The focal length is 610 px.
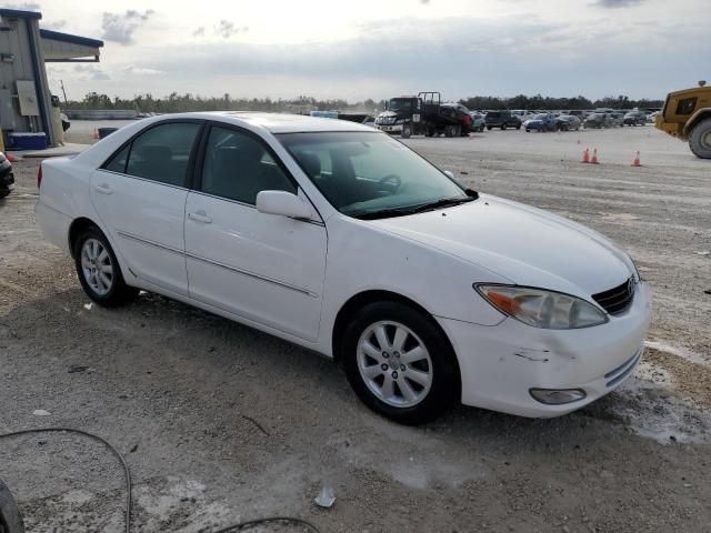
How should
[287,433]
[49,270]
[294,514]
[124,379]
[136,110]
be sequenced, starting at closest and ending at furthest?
[294,514]
[287,433]
[124,379]
[49,270]
[136,110]

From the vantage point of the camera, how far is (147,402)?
3.55m

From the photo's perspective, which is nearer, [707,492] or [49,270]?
[707,492]

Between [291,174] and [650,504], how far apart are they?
2550mm

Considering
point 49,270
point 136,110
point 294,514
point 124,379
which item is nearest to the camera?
point 294,514

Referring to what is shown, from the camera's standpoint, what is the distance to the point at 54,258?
21.5 feet

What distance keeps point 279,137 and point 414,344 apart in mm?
1635

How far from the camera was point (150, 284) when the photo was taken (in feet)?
14.9

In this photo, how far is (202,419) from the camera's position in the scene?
11.1 feet

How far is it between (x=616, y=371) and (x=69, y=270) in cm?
519

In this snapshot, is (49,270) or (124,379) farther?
(49,270)

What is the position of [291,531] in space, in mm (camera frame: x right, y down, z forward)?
(-266, 1104, 2529)

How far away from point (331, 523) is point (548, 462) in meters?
1.16

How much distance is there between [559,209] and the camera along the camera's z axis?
9.80 m

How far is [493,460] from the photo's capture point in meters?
3.05

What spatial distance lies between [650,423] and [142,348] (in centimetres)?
329

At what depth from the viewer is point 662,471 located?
2.96m

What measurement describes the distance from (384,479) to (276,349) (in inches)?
64.7

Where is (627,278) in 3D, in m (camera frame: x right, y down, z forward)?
(1.52, 0.07, 3.39)

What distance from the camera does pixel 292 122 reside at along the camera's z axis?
13.9ft

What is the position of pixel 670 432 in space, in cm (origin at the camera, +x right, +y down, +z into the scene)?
(171, 90, 329)

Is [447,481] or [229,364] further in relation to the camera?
[229,364]

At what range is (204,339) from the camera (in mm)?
4453
